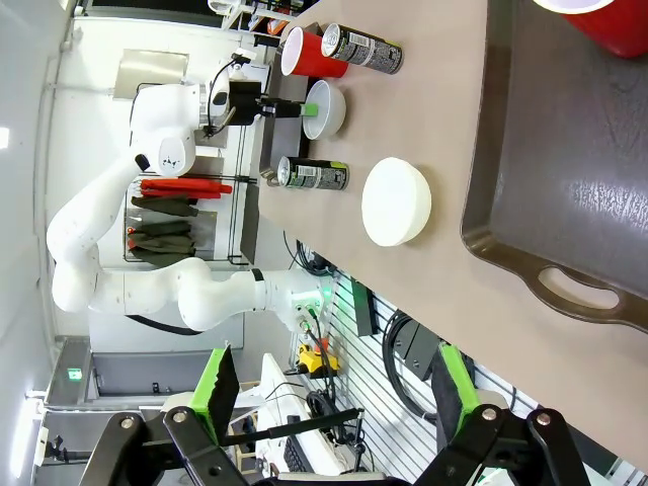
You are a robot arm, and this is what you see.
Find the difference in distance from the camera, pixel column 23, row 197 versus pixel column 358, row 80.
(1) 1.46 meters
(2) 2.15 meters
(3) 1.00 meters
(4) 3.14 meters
2

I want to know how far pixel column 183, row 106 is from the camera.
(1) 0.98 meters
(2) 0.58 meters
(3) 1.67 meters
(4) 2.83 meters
2

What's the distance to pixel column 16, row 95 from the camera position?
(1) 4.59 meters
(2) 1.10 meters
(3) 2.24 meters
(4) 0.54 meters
3

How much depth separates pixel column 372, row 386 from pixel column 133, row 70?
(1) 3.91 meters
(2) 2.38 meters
2

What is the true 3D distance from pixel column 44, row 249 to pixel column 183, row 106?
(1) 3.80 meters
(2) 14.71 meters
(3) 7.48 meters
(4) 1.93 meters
1

